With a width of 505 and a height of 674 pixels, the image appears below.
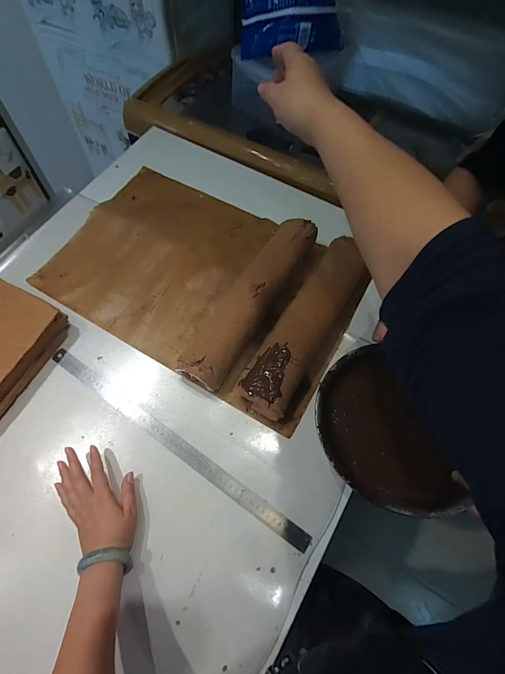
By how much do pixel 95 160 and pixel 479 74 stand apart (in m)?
1.47

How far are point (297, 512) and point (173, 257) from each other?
0.54m

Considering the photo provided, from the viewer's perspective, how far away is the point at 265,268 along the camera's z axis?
604mm

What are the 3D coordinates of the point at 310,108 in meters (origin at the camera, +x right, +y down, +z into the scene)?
(0.057, -0.234, 0.355)

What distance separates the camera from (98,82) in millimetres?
1200

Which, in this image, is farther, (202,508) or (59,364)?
(59,364)

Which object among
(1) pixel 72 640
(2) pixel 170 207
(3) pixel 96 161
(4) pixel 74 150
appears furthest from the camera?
(4) pixel 74 150

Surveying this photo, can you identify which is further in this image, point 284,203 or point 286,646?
point 284,203

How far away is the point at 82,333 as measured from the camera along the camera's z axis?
23.24 inches

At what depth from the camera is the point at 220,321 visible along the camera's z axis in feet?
1.82

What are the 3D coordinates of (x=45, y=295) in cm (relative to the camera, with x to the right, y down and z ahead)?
(-41.1, -7.8, 60.6)

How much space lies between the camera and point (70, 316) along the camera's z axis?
59.7 cm

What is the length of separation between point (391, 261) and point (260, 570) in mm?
447

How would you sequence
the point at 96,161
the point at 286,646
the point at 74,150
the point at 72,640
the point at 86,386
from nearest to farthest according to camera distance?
the point at 72,640 → the point at 286,646 → the point at 86,386 → the point at 96,161 → the point at 74,150

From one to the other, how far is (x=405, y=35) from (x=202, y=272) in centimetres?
80.5

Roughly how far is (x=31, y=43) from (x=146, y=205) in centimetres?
125.5

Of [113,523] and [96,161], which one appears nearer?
[113,523]

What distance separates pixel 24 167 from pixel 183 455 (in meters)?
1.99

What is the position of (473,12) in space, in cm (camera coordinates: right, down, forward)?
(58.9, -87.3, 98.9)

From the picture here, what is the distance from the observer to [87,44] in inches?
43.34

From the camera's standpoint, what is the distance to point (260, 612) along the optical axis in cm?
42.6

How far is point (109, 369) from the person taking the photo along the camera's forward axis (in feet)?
1.85

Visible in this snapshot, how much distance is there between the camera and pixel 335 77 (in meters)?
0.85
